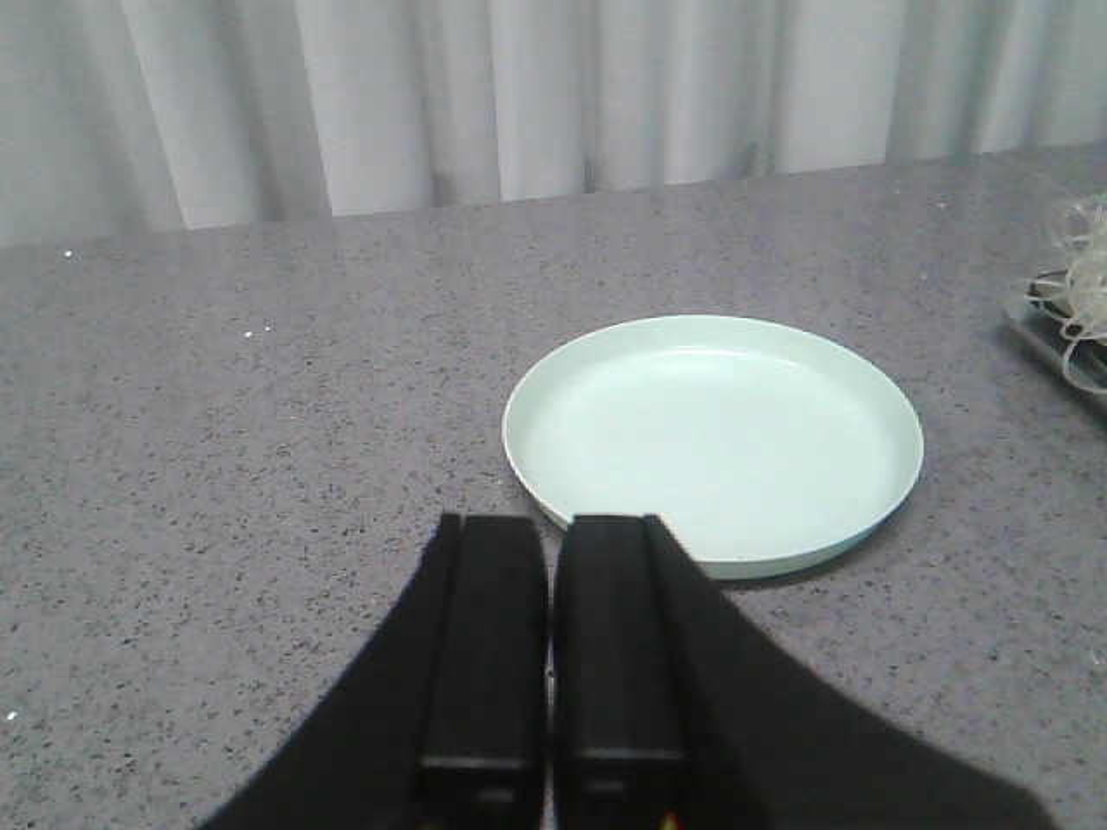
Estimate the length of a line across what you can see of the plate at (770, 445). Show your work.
Real size ≈ 18.3 cm
Edge pixels: (525, 377), (901, 501)
Size in the image = sqrt((901 - 525)^2 + (501 - 377)^2) = 396 px
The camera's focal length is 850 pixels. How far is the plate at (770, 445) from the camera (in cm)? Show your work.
Distance = focal length * real size / size in the image = 850 * 18.3 / 396 = 39.3 cm
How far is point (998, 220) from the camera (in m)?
0.633
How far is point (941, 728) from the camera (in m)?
0.276
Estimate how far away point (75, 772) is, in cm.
27.7
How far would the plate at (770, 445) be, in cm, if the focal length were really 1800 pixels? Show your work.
Distance = focal length * real size / size in the image = 1800 * 18.3 / 396 = 83.2 cm
